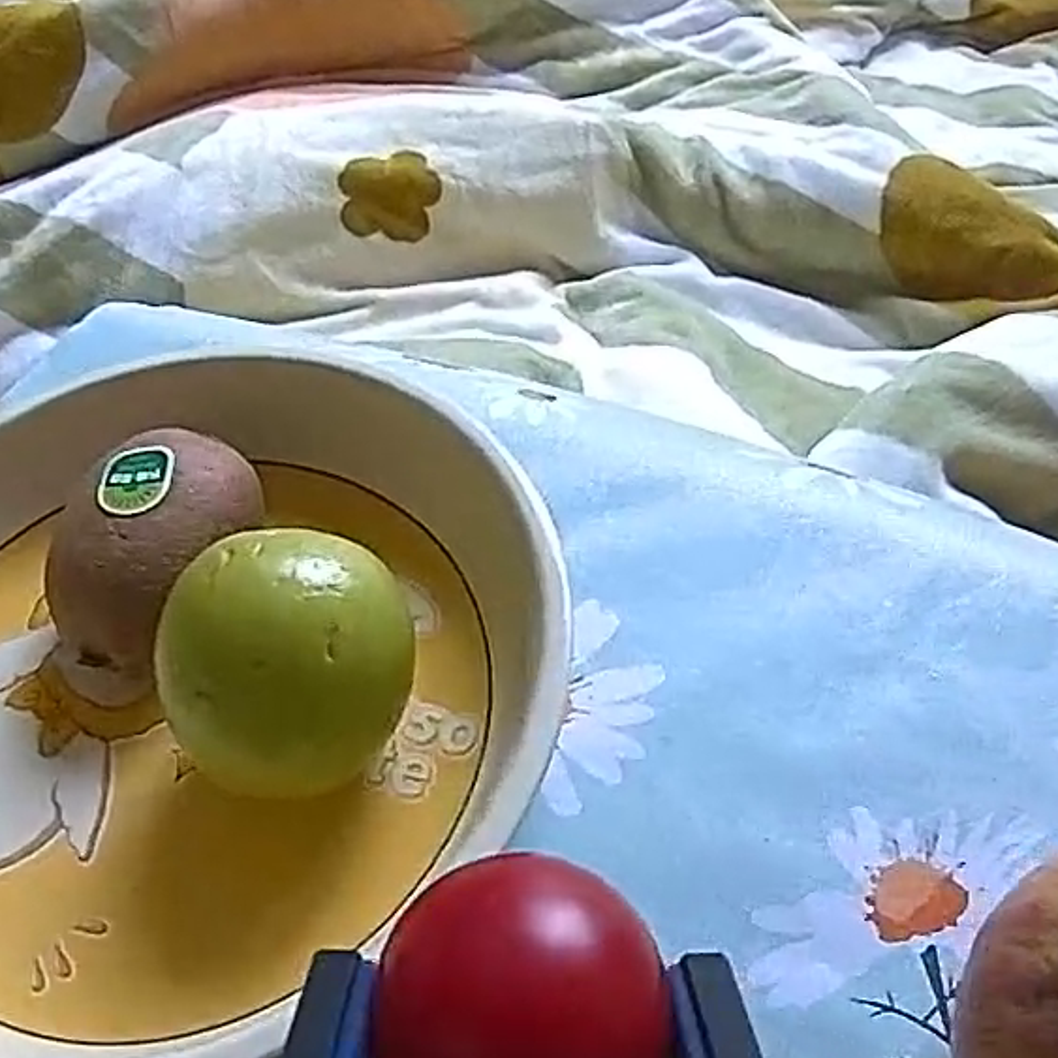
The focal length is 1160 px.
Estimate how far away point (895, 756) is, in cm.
25.0
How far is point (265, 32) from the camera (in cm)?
71.7
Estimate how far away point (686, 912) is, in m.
0.23
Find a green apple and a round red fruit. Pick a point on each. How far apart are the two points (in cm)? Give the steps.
Green apple: pixel (282, 651), depth ≈ 21.4 cm
Round red fruit: pixel (523, 1015), depth ≈ 10.3 cm
Offset in the image plane ≈ 5.8 cm
Depth offset = 21.4 - 10.3 = 11.1 cm
Total distance = sqrt(offset in the image plane^2 + depth offset^2) = sqrt(5.8^2 + 11.1^2) = 12.5 cm
